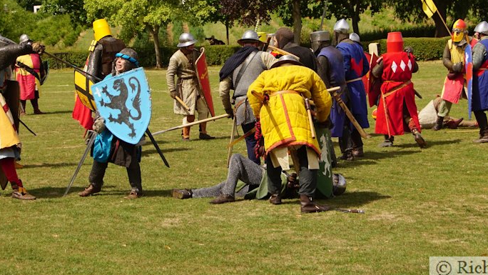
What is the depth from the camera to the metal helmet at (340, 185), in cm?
898.4
